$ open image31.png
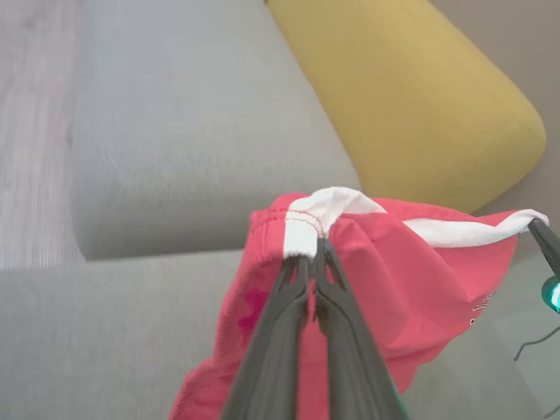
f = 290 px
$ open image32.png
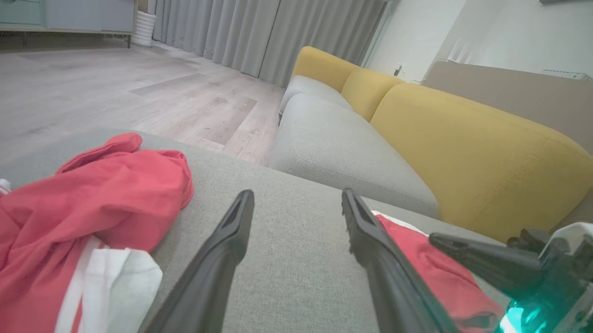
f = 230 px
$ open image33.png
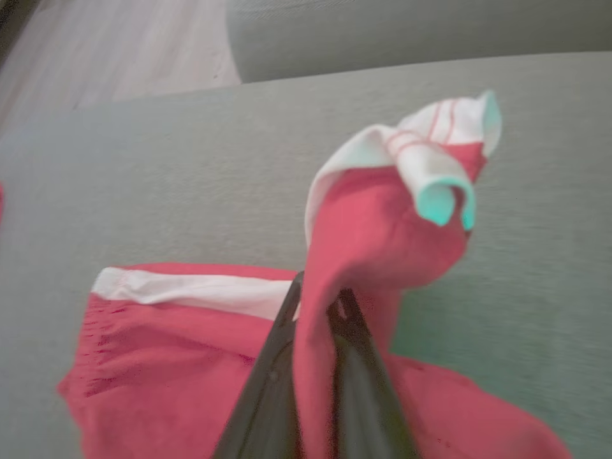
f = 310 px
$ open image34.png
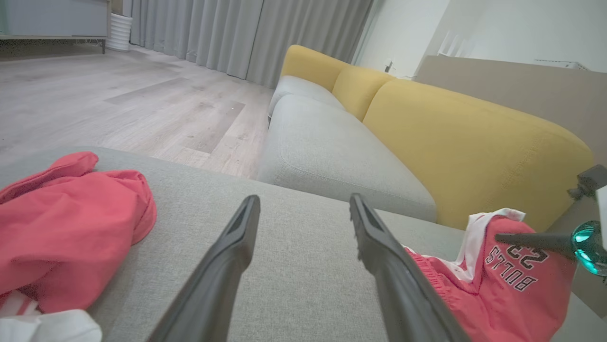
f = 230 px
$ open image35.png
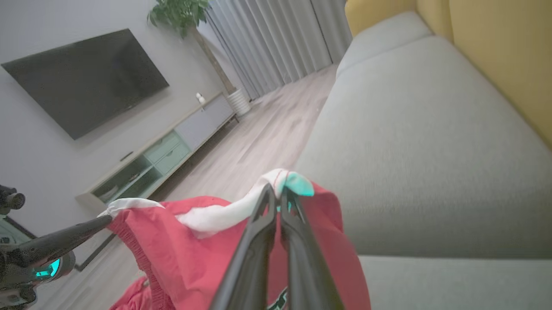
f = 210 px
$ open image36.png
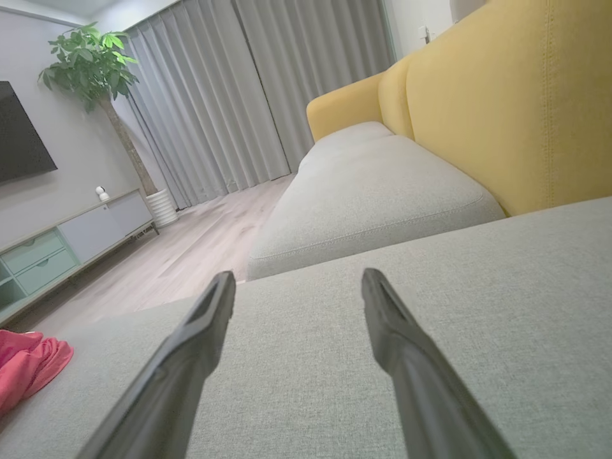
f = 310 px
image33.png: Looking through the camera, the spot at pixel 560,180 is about 6.6 inches away.
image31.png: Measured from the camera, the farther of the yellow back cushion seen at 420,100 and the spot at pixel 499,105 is the yellow back cushion seen at 420,100.
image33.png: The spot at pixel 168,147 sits 11.7 inches from the camera.
